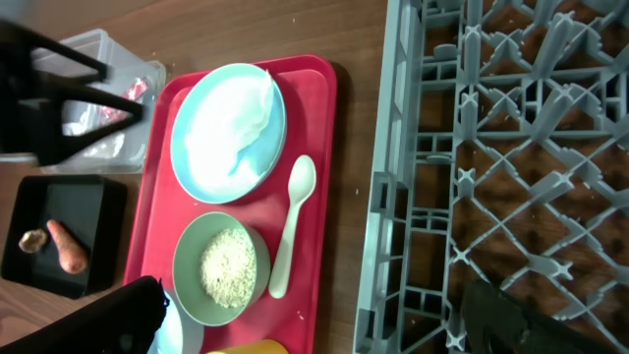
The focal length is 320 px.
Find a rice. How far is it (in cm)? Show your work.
Location: (228, 259)
Edges: (228, 229), (228, 307)
Size in the image = 307 - 229 = 78 px
Physical size: about 8.9 cm
Depth = focal length * physical size / size in the image = 320 * 8.9 / 78 = 36.5 cm
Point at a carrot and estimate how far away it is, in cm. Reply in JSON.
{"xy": [73, 256], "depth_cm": 49.3}
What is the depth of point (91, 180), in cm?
53.3
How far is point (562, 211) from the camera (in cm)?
25.8
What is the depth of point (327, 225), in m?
0.347
